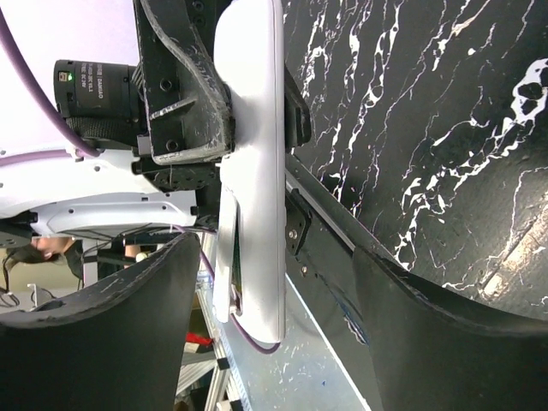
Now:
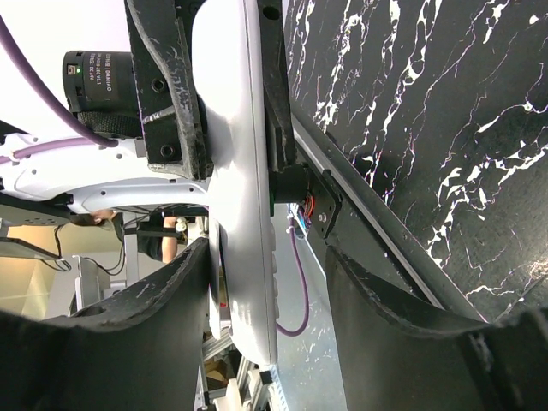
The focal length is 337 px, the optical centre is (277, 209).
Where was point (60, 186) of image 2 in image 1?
[27, 201]
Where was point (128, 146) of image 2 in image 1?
[107, 159]
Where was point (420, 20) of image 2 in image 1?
[378, 51]
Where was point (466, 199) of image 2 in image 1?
[427, 206]
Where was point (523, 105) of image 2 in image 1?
[469, 121]
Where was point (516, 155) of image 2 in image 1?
[467, 163]
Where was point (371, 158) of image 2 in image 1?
[338, 175]
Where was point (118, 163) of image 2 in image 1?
[96, 175]
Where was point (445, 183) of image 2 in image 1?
[408, 193]
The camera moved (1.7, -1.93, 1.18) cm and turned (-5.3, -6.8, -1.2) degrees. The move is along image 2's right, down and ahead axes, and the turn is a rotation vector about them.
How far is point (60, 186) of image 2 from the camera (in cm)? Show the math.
Same point in image 1: (27, 201)
Lens distortion: small
With the camera's turn undone = (27, 201) rotated by (5.3, 6.8, 1.2) degrees = (83, 167)
Shift in x = 83 - 60 = 23 px
Pixels from centre = 83 - 277 = -194 px
Depth = (focal length * move right - pixels from centre * move ahead) / shift = (337 * 1.7 - (-194) * 1.18) / 23 = (572.9 - (-228.92)) / 23 = 801.82 / 23 = 34.9 cm
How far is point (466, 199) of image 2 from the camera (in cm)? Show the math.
Same point in image 1: (427, 206)
Lens distortion: small
With the camera's turn undone = (427, 206) rotated by (5.3, 6.8, 1.2) degrees = (479, 177)
Shift in y = 177 - 199 = -22 px
Pixels from centre = 177 - 209 = -32 px
Depth = (focal length * move down - pixels from centre * move ahead) / shift = (337 * (-1.93) - (-32) * 1.18) / (-22) = (-650.41 - (-37.76)) / (-22) = -612.65 / (-22) = 27.8 cm
